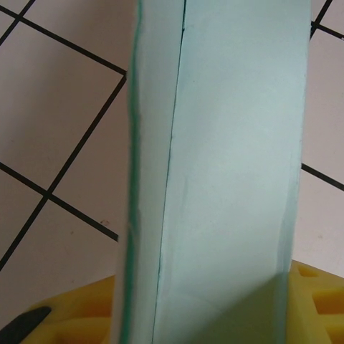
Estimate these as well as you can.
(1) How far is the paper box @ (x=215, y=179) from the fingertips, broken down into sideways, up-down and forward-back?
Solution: 0.0 inches right, 1.5 inches up, 0.2 inches back.
